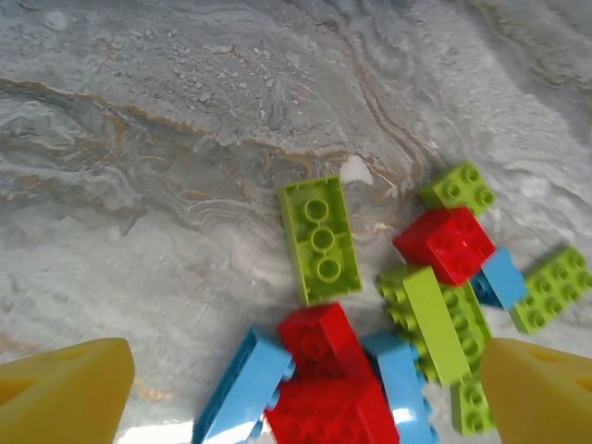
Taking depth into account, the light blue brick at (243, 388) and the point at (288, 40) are 19.3 cm apart.
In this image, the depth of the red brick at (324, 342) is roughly 18.2 cm.
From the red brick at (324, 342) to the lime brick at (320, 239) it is 5.3 cm.
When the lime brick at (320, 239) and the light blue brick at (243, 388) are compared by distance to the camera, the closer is the light blue brick.
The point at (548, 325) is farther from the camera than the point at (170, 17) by 4.8 cm.
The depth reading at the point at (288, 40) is 21.5 cm.
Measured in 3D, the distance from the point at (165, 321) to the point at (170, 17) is 16.7 cm.
